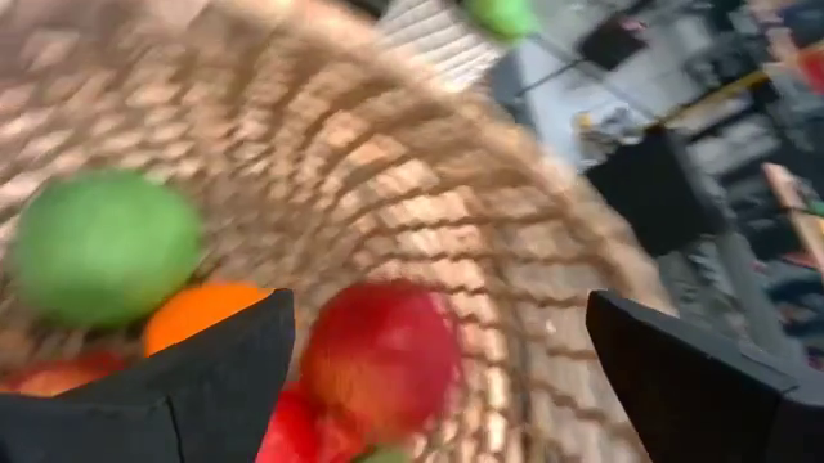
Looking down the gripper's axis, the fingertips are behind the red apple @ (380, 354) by 92 mm.
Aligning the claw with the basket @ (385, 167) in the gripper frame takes 26 mm left and 0 mm up.
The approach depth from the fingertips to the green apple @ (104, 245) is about 85 mm.
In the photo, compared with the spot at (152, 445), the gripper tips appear higher.
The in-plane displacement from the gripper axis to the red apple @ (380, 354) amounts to 26 mm left and 84 mm down.
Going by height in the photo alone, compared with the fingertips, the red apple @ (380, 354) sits lower.
